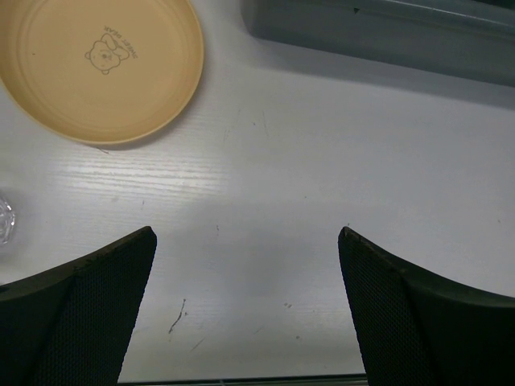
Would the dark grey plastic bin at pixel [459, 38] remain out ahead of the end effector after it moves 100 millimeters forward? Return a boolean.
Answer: True
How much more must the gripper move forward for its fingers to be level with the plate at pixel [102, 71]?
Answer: Around 222 millimeters to go.
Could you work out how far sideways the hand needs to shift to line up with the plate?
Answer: Maybe 156 millimeters to the left.
